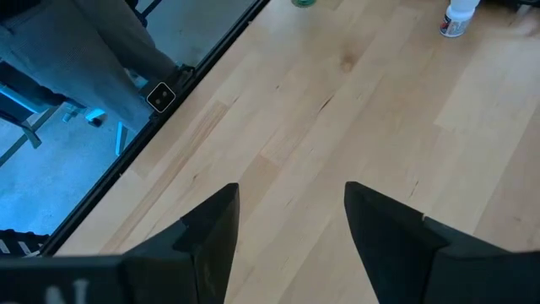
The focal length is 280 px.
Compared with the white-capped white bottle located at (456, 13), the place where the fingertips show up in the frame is lower.
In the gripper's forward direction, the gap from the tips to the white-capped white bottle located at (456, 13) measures 33.9 centimeters.
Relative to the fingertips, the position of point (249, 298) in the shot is lower.
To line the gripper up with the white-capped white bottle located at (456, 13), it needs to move 25.8 centimeters right.
